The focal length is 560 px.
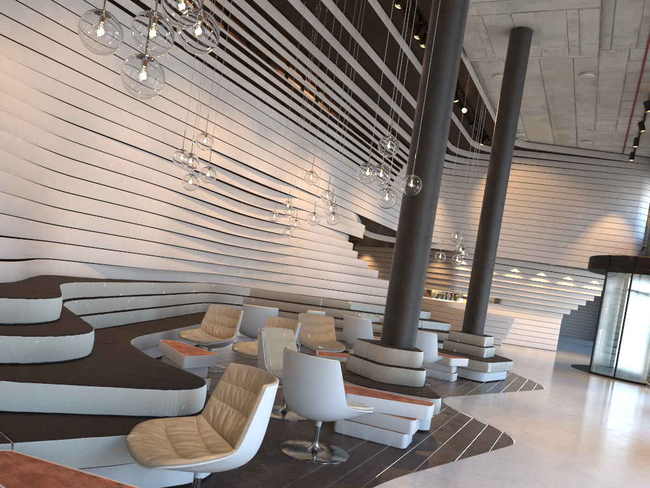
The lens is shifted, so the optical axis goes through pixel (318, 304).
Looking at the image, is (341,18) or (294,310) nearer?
(341,18)

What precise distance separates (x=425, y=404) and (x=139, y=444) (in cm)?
273

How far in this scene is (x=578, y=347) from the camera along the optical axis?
74.5ft

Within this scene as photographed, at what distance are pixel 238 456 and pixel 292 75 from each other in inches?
334

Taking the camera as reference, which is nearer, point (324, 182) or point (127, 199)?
point (127, 199)

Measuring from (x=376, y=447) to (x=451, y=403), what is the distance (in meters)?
2.59

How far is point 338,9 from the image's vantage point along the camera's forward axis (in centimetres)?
930

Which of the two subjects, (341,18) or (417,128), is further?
(341,18)

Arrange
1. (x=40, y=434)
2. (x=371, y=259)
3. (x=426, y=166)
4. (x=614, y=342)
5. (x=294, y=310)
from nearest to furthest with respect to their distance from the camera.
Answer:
1. (x=40, y=434)
2. (x=426, y=166)
3. (x=294, y=310)
4. (x=614, y=342)
5. (x=371, y=259)

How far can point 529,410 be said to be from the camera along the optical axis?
23.8ft

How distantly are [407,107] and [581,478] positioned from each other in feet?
35.0

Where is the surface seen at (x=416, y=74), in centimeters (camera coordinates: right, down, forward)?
(205, -480, 1170)

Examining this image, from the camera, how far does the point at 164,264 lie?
7.77 m

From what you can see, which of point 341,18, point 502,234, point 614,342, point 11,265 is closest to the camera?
point 11,265

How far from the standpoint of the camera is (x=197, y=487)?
2.89 m

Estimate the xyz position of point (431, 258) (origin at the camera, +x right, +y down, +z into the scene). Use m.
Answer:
(3.78, -1.55, 18.76)

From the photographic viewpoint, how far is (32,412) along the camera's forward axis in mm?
2968

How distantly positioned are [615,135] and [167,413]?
50.4ft

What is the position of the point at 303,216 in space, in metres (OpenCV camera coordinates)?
(-0.30, -1.70, 10.78)

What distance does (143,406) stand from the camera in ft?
10.4

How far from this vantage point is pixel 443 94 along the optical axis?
5667 millimetres

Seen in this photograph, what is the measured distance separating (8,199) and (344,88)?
8359 mm

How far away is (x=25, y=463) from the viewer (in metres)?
2.34
